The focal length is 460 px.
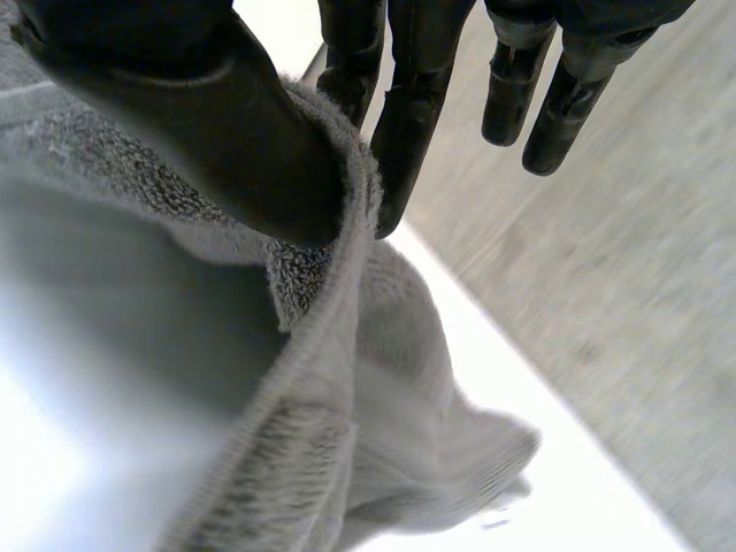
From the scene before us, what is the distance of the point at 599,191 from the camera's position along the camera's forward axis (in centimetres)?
60.1

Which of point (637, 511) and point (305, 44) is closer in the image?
point (637, 511)

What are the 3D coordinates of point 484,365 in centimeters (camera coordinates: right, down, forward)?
(14.3, 11.0, 53.7)

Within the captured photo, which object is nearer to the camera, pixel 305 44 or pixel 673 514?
pixel 673 514

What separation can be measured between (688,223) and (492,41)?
40.0 cm

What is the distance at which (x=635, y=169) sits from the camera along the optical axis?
0.576m

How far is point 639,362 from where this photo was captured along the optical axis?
0.555m

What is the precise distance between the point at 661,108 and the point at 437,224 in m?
0.339

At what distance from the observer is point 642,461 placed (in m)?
0.545

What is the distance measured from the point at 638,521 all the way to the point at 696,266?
29.6 centimetres

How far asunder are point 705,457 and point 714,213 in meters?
0.279

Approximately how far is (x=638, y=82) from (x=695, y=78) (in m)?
0.060

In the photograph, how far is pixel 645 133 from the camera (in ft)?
1.877

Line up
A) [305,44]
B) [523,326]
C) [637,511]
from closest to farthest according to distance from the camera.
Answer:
[637,511], [523,326], [305,44]

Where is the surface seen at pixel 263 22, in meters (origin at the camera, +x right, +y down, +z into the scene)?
(-0.190, -0.475, 0.855)

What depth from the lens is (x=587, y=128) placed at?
0.618m

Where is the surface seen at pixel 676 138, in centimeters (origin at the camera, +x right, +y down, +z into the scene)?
(38.4, -16.4, 55.1)

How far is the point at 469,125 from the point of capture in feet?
2.389

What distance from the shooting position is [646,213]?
0.565 metres

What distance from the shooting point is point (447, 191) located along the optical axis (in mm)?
744

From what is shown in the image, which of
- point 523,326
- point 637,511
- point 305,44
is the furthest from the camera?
point 305,44

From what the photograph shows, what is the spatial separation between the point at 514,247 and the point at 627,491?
0.336 meters
